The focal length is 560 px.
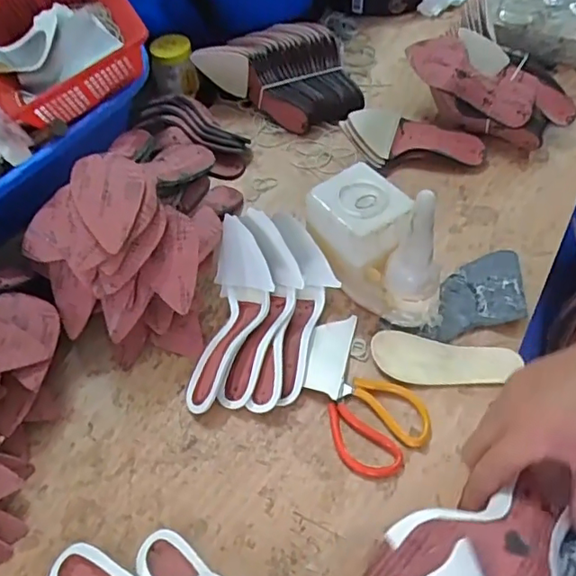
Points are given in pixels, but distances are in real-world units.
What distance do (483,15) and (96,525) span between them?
107.7cm

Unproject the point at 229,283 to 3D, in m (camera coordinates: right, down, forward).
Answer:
(-0.080, -0.007, 0.763)

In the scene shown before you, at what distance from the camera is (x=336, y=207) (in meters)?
0.716

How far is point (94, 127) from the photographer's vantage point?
796mm

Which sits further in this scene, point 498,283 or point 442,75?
point 442,75

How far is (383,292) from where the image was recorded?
0.730 meters

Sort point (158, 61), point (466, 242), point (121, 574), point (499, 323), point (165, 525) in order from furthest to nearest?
point (158, 61), point (466, 242), point (499, 323), point (165, 525), point (121, 574)

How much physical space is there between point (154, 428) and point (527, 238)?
593 millimetres

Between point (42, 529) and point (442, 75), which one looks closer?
point (42, 529)

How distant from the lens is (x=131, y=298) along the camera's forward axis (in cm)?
67.2

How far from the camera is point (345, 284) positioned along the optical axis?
767 millimetres

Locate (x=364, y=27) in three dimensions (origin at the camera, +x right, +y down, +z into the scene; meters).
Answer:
(0.159, -0.543, 1.172)

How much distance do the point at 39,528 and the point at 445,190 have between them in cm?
73.6

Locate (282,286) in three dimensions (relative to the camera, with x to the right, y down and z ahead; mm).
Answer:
(-8, -2, 732)

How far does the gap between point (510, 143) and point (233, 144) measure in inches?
18.33

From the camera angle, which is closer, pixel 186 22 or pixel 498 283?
pixel 498 283

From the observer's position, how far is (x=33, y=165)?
742mm

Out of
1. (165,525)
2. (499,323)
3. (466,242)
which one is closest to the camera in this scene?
(165,525)

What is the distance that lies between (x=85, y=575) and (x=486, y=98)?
85.8 centimetres

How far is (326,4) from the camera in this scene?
116.9 cm

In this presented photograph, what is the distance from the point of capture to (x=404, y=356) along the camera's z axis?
0.698 metres

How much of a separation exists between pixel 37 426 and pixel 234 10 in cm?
76.1

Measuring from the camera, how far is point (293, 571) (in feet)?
1.886
